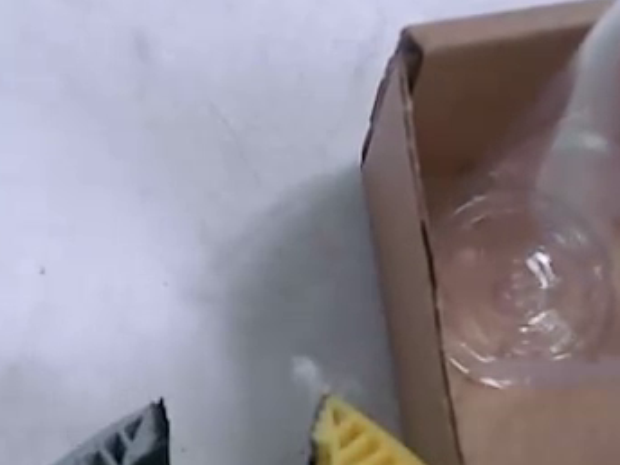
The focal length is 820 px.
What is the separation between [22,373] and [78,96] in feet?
0.178

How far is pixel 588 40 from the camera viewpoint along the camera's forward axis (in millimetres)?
120

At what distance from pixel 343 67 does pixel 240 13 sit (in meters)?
0.023

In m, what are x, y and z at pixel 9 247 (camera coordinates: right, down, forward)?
(-0.056, 0.003, 0.149)

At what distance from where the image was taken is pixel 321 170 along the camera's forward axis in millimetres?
159

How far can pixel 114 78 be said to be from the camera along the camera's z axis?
0.519 feet

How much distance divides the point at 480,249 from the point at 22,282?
8.4 cm

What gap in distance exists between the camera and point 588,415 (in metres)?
0.151

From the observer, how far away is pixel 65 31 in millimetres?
159

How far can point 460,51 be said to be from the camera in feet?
0.378

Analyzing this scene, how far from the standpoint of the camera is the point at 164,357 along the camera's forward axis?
148 mm

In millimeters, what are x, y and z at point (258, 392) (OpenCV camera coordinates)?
(-9, 29, 148)

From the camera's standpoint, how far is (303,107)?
16.1 cm

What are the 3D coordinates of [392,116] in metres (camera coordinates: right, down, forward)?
(0.012, -0.017, 0.123)

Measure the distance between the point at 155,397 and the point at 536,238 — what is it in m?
0.075

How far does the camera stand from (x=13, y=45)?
0.157 metres

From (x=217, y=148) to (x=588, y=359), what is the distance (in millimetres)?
78

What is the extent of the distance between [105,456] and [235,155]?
0.067 meters
